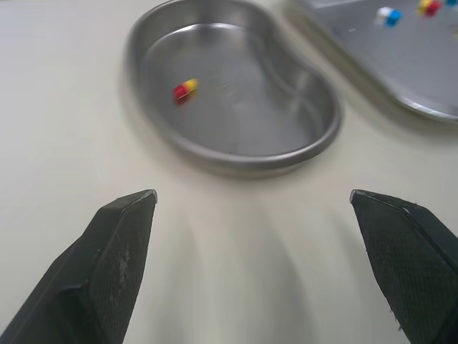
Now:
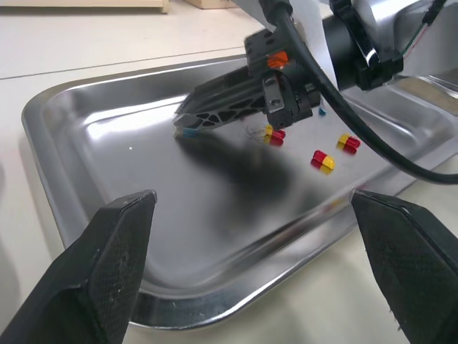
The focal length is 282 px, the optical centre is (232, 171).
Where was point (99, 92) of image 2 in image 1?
out of view
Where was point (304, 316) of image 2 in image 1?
out of view
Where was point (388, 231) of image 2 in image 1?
on the gripper
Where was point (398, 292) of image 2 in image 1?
on the gripper
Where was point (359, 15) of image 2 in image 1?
out of view
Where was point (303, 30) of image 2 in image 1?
out of view
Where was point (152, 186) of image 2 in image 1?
[384, 59]
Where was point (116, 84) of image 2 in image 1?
out of view
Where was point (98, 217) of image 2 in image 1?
on the gripper
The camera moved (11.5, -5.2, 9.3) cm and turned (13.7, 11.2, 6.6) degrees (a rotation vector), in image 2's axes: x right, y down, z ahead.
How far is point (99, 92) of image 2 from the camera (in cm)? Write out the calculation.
In image 1: out of view, so can't triangulate
Depth ≈ 21.1 cm
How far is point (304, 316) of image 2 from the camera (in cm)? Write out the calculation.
In image 1: out of view, so can't triangulate
Depth ≈ 11.8 cm
